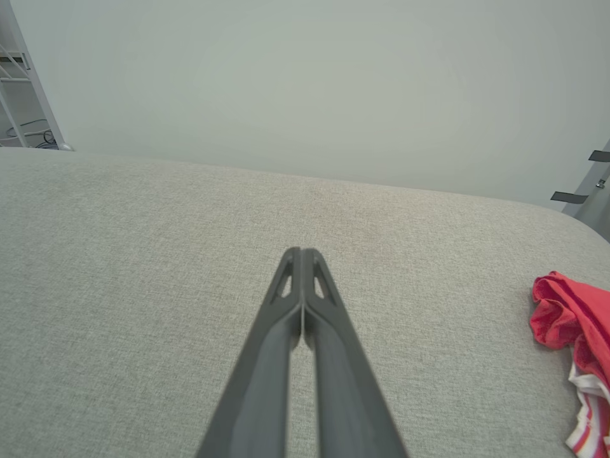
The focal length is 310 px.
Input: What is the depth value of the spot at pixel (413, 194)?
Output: 46.4 centimeters
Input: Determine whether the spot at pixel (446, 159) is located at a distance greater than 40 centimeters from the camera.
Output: yes
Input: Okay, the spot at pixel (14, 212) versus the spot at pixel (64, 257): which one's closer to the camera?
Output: the spot at pixel (64, 257)
